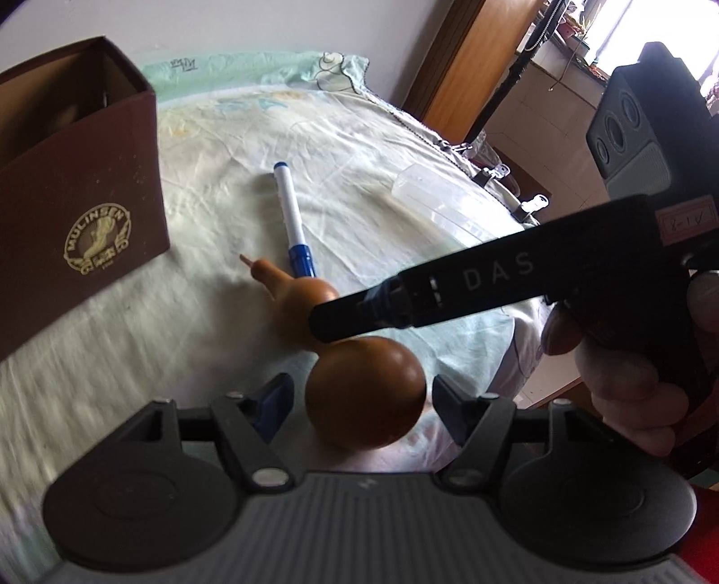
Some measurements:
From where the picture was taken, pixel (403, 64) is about 55 centimeters away.
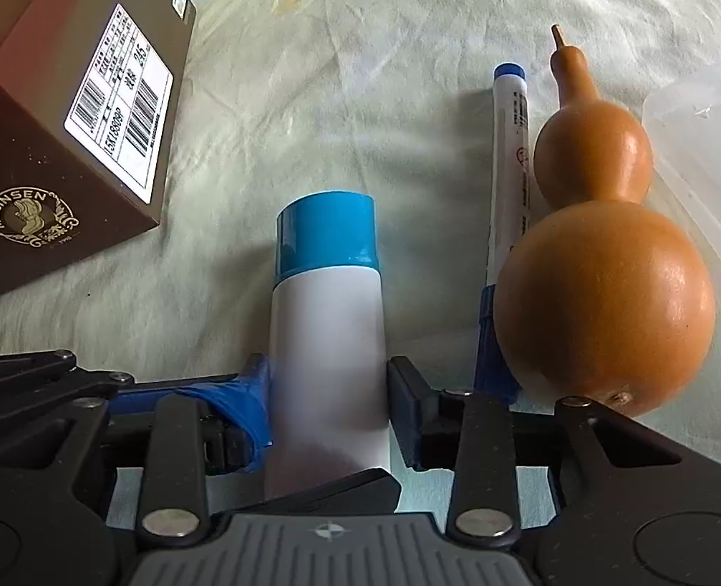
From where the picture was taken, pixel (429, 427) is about 10 centimeters away.
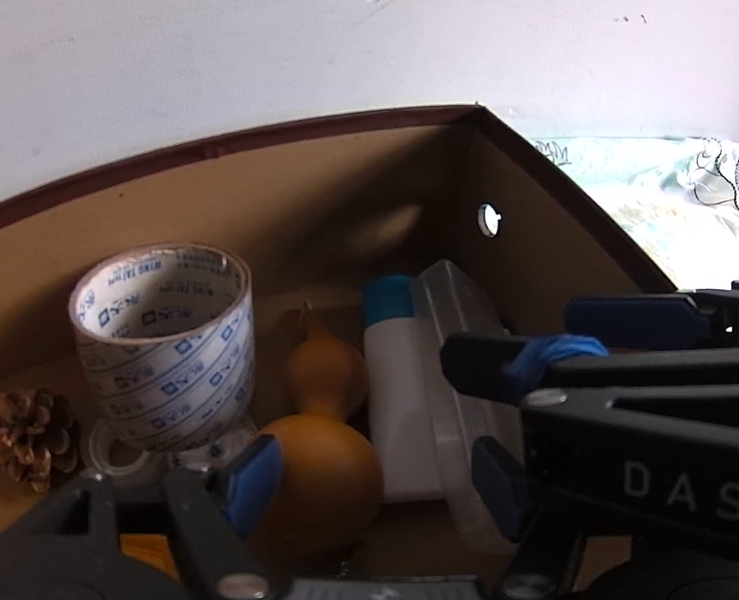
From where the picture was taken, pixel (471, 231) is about 28 centimeters away.
